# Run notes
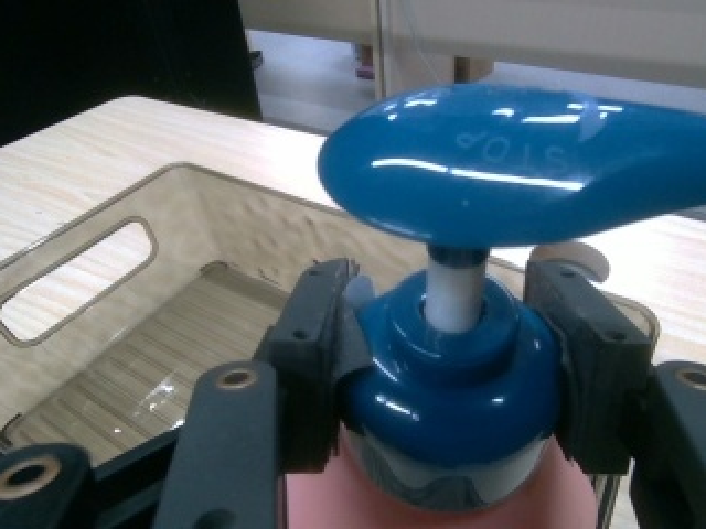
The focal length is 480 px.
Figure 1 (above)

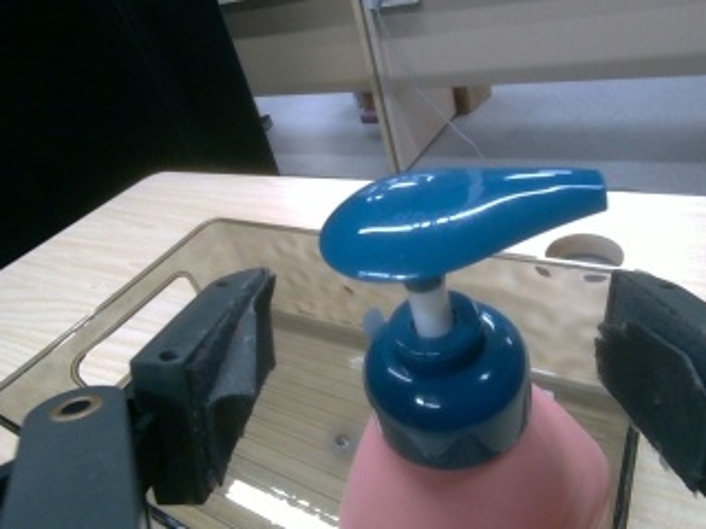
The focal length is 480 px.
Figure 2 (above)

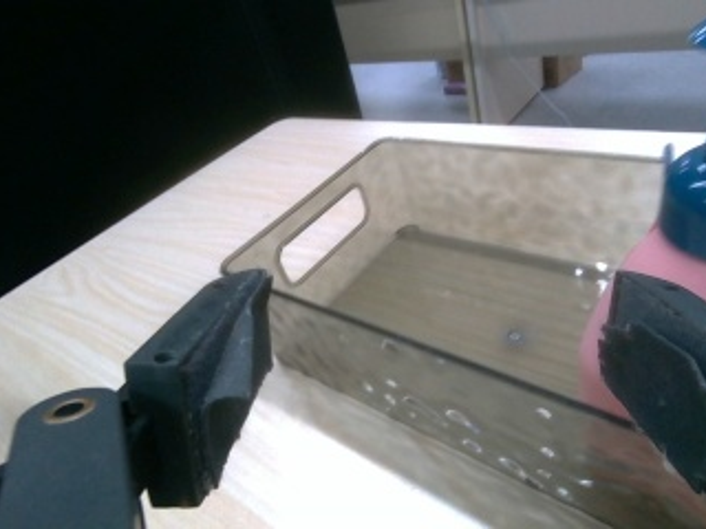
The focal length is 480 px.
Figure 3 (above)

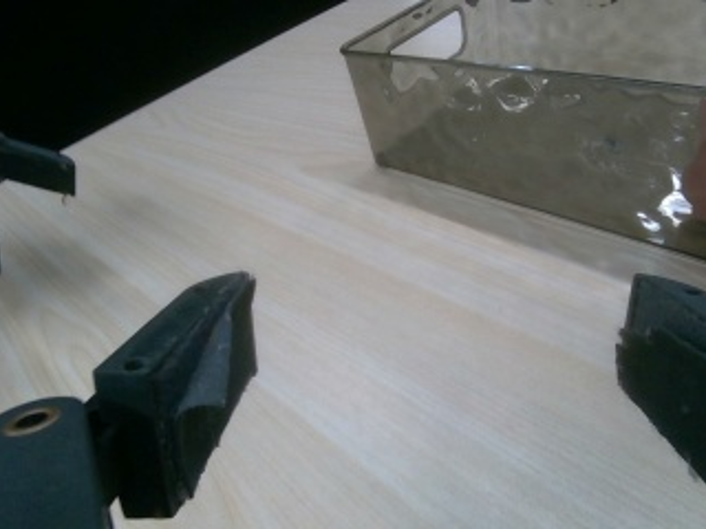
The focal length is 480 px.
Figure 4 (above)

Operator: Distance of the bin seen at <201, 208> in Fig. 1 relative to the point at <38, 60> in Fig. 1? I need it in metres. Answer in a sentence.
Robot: Measured in 3D, the distance from the point at <38, 60> in Fig. 1 to the bin seen at <201, 208> in Fig. 1 is 1.079 meters.
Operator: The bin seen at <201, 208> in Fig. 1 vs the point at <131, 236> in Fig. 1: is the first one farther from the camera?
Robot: no
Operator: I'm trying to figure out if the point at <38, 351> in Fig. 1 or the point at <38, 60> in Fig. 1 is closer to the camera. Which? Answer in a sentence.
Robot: Looking at the point at <38, 351> in Fig. 1 and the point at <38, 60> in Fig. 1, the camera sits closer to the point at <38, 351> in Fig. 1.
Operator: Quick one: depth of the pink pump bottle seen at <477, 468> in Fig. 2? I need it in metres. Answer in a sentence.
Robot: From where the picture was taken, the pink pump bottle seen at <477, 468> in Fig. 2 is about 0.102 meters away.
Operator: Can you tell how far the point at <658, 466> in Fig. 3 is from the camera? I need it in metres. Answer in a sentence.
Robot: The depth of the point at <658, 466> in Fig. 3 is 0.138 meters.
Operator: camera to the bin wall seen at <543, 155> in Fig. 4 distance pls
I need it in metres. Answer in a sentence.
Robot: From where the picture was taken, the bin wall seen at <543, 155> in Fig. 4 is about 0.215 meters away.
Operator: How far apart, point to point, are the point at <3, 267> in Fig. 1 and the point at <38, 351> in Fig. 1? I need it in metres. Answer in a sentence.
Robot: As the crow flies, the point at <3, 267> in Fig. 1 to the point at <38, 351> in Fig. 1 is 0.048 meters.
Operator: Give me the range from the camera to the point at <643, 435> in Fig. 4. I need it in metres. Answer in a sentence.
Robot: The distance between the lens and the point at <643, 435> in Fig. 4 is 0.152 meters.
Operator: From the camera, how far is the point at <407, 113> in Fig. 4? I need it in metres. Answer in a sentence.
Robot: The depth of the point at <407, 113> in Fig. 4 is 0.263 meters.
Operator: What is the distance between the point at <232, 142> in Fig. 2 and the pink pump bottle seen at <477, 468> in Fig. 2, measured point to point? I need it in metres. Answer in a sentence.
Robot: The distance separating the point at <232, 142> in Fig. 2 and the pink pump bottle seen at <477, 468> in Fig. 2 is roughly 1.506 meters.
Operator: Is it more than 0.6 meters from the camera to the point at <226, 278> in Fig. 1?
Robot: no
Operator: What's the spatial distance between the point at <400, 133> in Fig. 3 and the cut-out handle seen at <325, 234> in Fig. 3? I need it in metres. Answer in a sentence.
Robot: The segment joining the point at <400, 133> in Fig. 3 and the cut-out handle seen at <325, 234> in Fig. 3 has a length of 0.190 meters.
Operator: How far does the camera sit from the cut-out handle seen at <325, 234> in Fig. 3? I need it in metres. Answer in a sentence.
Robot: Looking through the camera, the cut-out handle seen at <325, 234> in Fig. 3 is about 0.408 meters away.
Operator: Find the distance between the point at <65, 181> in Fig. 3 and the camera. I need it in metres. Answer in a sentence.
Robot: In camera coordinates, the point at <65, 181> in Fig. 3 has a depth of 1.030 meters.
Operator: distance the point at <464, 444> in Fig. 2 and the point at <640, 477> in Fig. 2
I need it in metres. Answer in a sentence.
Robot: Taking depth into account, the point at <464, 444> in Fig. 2 and the point at <640, 477> in Fig. 2 are 0.154 meters apart.
